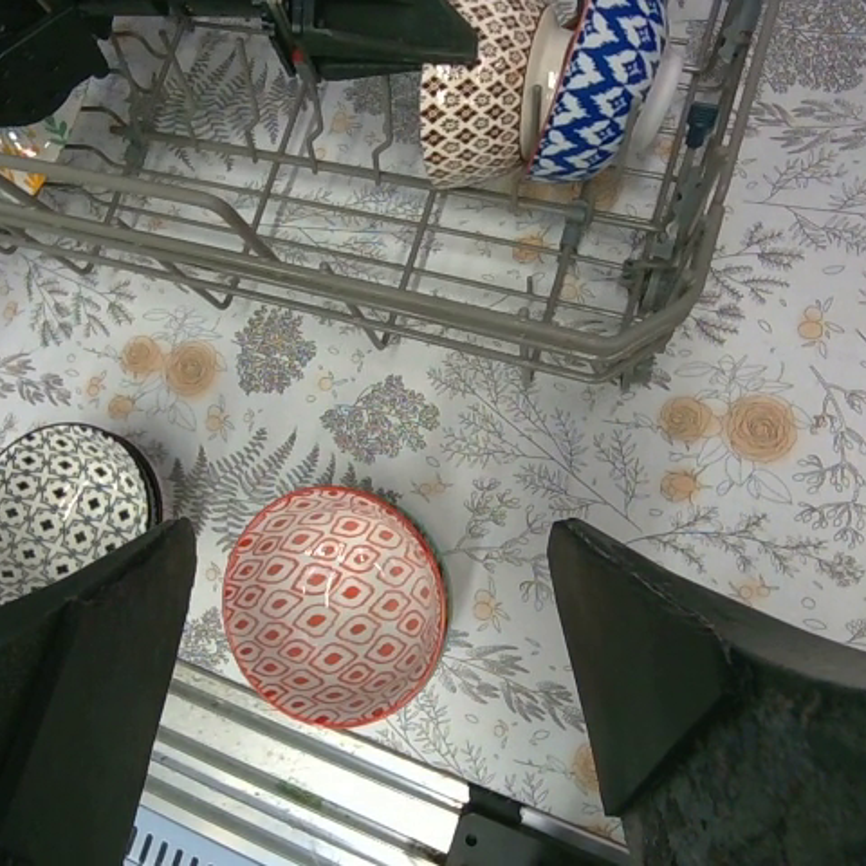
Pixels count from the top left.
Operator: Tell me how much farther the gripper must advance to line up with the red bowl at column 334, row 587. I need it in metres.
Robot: 0.105
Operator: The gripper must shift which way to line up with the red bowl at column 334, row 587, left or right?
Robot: left
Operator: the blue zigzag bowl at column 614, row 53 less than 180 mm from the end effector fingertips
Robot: Nope.
